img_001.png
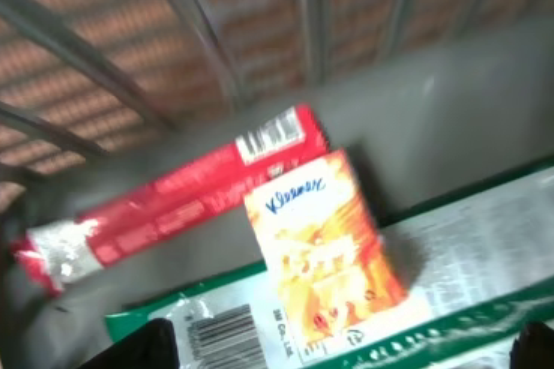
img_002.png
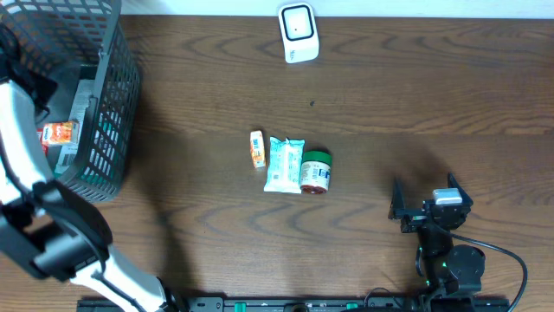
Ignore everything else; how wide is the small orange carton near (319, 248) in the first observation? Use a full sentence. In reality, the small orange carton near (319, 248) in the first observation is 0.049 meters wide.
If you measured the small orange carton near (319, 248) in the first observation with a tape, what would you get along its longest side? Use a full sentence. Lengthwise, the small orange carton near (319, 248) in the first observation comes in at around 0.071 meters.
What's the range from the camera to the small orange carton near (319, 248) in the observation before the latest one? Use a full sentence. Measured from the camera, the small orange carton near (319, 248) in the observation before the latest one is 0.205 meters away.
